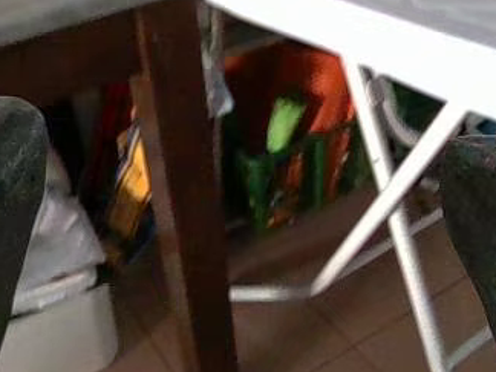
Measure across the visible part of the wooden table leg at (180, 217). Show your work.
Real size ≈ 7.8 cm
Endpoints: (157, 220), (221, 212)
Size in the image = sqrt((221 - 157)^2 + (220 - 212)^2) = 64 px
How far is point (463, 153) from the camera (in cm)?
9.8
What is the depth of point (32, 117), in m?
0.097
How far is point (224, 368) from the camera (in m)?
0.893
